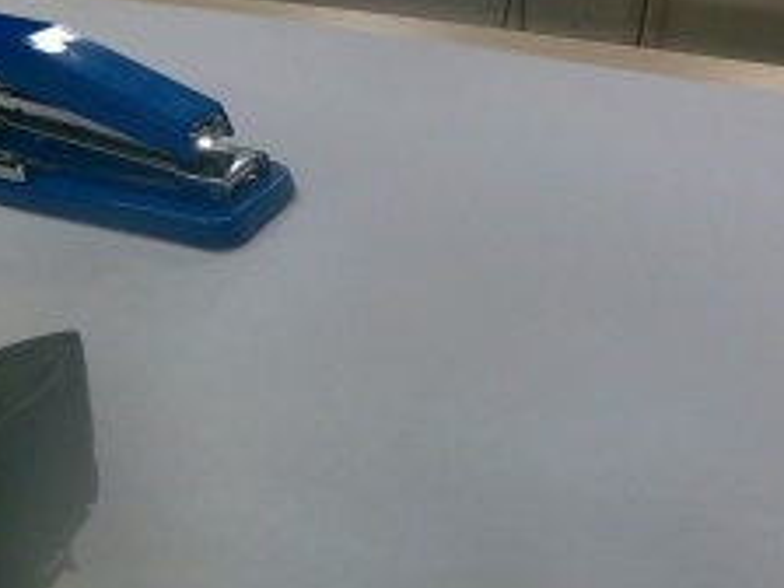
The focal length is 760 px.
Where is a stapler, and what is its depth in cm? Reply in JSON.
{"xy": [99, 145], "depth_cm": 26.7}
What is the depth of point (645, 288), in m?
0.233
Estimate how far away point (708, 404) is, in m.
0.194
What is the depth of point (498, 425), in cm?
18.9
